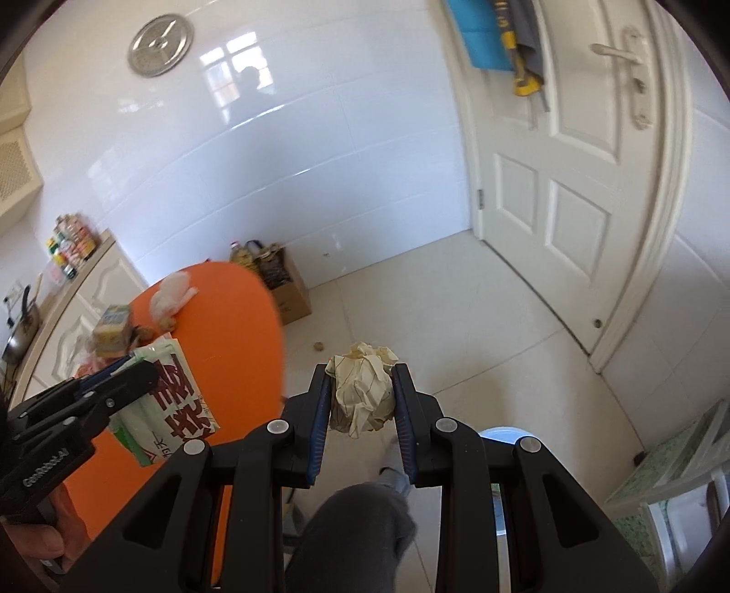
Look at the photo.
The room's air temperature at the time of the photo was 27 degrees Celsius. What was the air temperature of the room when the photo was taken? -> The air temperature of the room was 27 degrees Celsius.
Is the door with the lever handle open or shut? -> The door with the lever handle is shut.
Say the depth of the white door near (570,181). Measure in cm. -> 62.0 centimeters
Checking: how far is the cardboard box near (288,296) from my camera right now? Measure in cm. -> 124.1 centimeters
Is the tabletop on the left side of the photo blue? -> No, it is orange.
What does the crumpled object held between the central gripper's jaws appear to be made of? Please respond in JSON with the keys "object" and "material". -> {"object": "crumpled object between the jaws", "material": "paper"}
